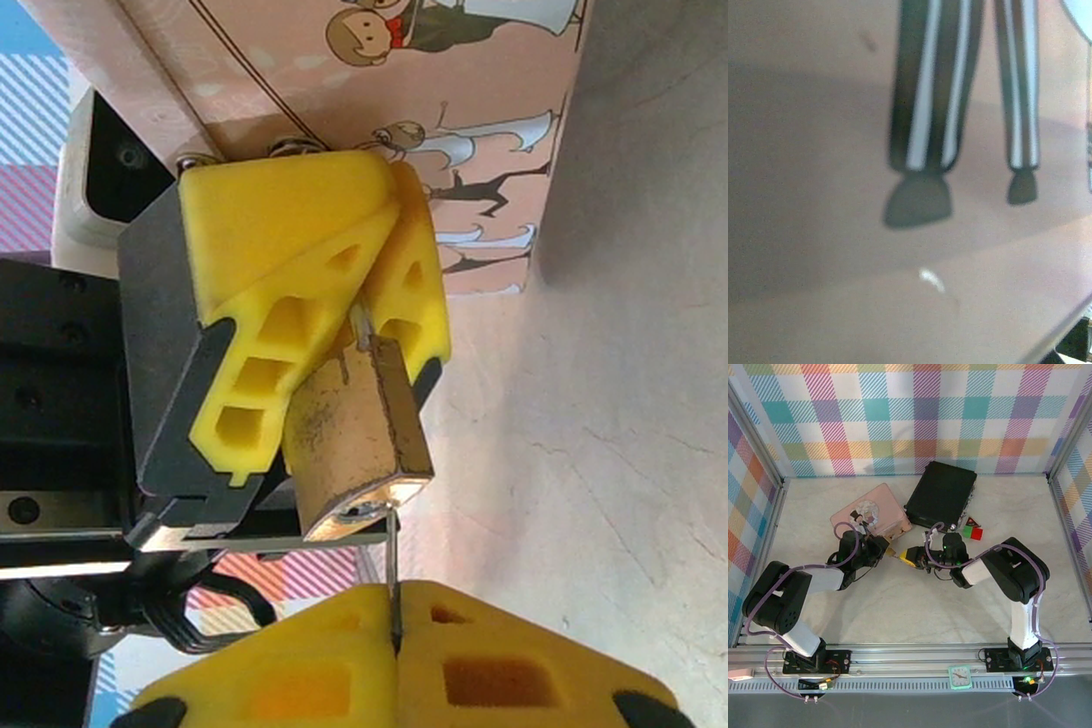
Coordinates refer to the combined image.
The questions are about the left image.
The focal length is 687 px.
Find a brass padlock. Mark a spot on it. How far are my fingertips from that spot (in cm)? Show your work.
Where the fingertips would meet: pixel (396, 620), depth ≈ 9.3 cm
Brass padlock: pixel (350, 439), depth ≈ 10.9 cm
Ahead = object depth - fingertip depth = 10.9 - 9.3 = 1.6 cm
Right of the fingertips ≈ -0.7 cm
Down from the fingertips ≈ -2.3 cm
Distance = √(ahead² + right² + down²) = √(1.6² + (-0.7)² + (-2.3)²) = 2.9 cm
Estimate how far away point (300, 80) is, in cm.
10.8
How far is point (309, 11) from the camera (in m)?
0.096
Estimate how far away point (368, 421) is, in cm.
10.8
